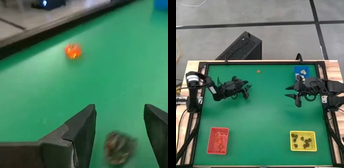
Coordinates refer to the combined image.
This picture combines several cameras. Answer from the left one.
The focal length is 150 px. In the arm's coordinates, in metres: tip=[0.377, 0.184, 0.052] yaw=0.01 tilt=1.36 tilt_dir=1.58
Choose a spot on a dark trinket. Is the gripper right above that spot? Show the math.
Dark trinket: pixel (119, 147)
Going straight down, the gripper lands at: (117, 138)
Error right in the picture ≈ 0.002 m
Error up in the picture ≈ -0.008 m
Picture right, in the arm's axes = (cos(yaw), sin(yaw)) = (cos(0.01), sin(0.01)) = (1.000, 0.010)
Picture up, in the arm's axes = (-sin(yaw), cos(yaw)) = (-0.010, 1.000)
Move = error right × picture right + error up × picture up = 0.002 × (1.000, 0.010) + (-0.008) × (-0.010, 1.000) = (0.002, -0.008) m
Goal = tip + move = (0.377, 0.184) + (0.002, -0.008) = (0.379, 0.176) m
Length of the move = √(0.002² + (-0.008)²) = 0.008 m
Lined up (within 0.02 m)? 0.008 < 0.02, so yes
